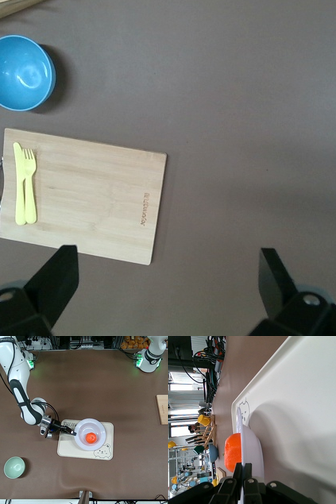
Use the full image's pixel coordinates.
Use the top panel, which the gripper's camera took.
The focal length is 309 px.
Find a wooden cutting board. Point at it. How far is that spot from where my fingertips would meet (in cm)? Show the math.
Where the fingertips would meet: at (169, 265), depth ≈ 16.4 cm
Wooden cutting board: at (91, 194), depth ≈ 62.5 cm
Forward = object depth - fingertip depth = 62.5 - 16.4 = 46.1 cm
Right of the fingertips ≈ -18.6 cm
Down from the fingertips ≈ 3.0 cm
Total distance = √(forward² + right² + down²) = √(46.1² + (-18.6)² + 3.0²) = 49.8 cm
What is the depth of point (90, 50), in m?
0.59
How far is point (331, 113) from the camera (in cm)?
58.6
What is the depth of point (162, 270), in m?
0.65
